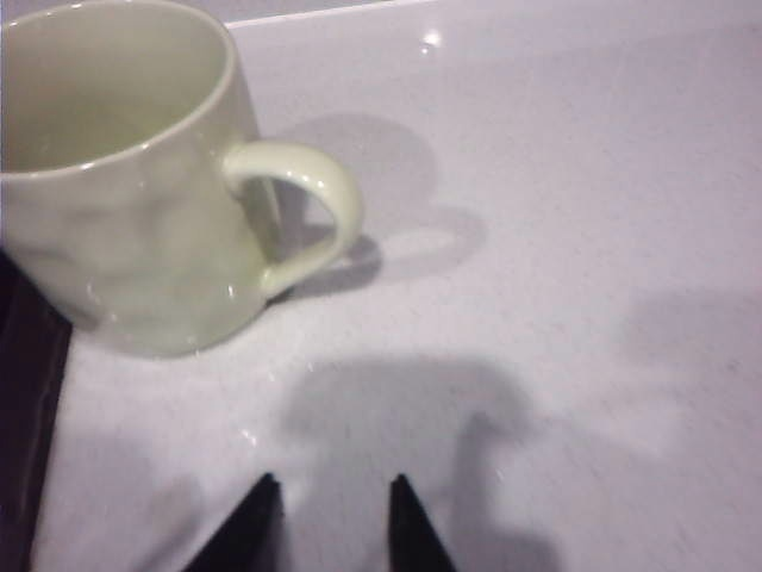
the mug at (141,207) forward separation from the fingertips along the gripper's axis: 0.068 m
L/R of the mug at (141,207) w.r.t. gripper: Left
